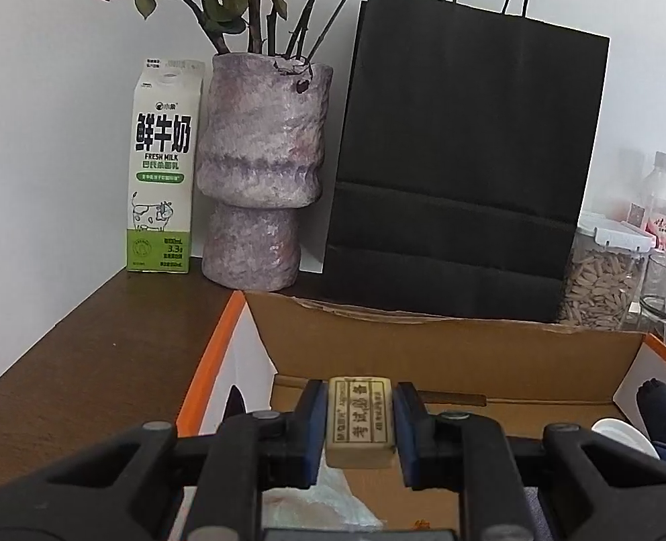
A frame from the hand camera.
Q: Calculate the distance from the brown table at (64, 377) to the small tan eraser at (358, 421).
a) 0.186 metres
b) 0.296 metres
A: b
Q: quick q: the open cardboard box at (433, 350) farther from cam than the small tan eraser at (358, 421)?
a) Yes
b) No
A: a
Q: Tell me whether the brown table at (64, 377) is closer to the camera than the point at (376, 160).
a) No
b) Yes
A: b
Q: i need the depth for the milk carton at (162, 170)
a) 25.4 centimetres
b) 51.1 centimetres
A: b
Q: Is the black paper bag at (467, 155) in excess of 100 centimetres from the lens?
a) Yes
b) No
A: b
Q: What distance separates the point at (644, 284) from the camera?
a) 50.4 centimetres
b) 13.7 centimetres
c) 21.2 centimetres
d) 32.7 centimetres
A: a
